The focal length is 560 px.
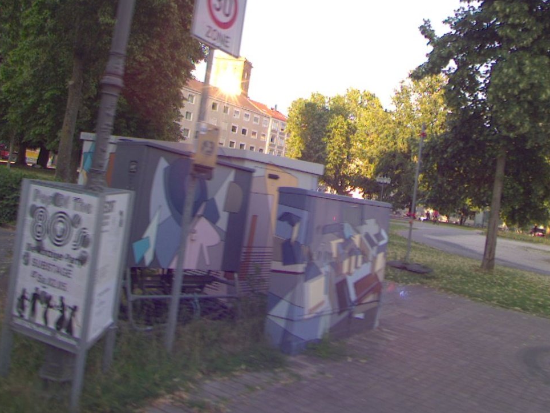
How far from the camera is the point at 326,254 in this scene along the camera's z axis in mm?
5244

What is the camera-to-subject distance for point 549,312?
9.03 meters

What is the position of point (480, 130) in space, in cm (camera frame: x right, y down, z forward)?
(515, -183, 1378)

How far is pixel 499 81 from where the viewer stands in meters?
10.7

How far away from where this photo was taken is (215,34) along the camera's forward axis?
440 centimetres

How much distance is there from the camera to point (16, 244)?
923 centimetres

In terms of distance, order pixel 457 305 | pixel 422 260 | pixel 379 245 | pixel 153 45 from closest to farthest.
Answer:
pixel 379 245
pixel 457 305
pixel 422 260
pixel 153 45

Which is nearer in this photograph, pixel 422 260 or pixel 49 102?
pixel 422 260

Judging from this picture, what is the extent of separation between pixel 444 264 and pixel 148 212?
1002cm

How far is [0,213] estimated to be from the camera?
36.8 ft

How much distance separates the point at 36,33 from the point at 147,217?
76.8 feet

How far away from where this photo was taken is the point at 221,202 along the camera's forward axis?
544 cm

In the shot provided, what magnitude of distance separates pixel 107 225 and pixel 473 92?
12.3 m

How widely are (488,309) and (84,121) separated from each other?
20371 millimetres

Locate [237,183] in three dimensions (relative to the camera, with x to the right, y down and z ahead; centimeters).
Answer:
(-36, -22, 560)

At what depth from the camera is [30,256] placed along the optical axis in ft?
26.4

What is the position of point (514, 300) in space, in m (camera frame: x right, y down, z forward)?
(4.13, 1.55, 9.53)

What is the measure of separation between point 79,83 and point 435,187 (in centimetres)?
1168

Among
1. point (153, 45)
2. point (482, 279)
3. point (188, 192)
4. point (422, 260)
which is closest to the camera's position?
point (188, 192)

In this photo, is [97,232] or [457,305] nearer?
[97,232]

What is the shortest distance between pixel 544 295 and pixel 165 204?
843 centimetres

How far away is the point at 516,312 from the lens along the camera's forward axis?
871 centimetres
